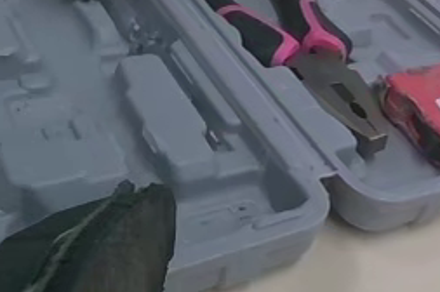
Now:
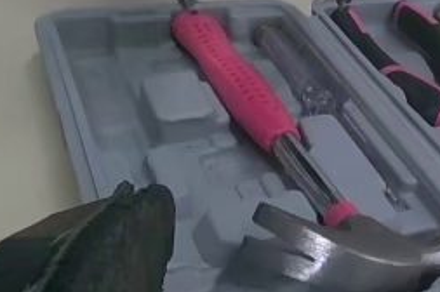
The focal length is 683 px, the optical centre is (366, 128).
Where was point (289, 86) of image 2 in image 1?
[114, 24]
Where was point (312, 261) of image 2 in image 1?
hidden
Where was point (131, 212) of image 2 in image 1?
on the gripper
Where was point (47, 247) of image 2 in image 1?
on the gripper
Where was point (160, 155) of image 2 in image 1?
out of view
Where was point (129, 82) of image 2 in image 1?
out of view
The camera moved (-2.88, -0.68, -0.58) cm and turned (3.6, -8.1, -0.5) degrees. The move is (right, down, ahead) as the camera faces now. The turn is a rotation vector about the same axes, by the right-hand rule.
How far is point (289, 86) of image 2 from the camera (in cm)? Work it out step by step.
In image 1: (114, 24)
Lens distortion: small
With the camera's turn undone = (114, 24) rotated by (-3.6, 8.1, 0.5) degrees = (221, 69)
Disparity in x = 221 - 289 = -68 px
Pixels from centre = 221 - 366 = -145 px
Depth = (focal length * move right - pixels from centre * move ahead) / disparity = (683 * (-2.88) - (-145) * (-0.58)) / (-68) = (-1967.04 - 84.1) / (-68) = -2051.14 / (-68) = 30.2 cm
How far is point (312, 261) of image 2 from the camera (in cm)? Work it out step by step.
In image 1: hidden, so can't triangulate
Depth by eye: about 20.4 cm
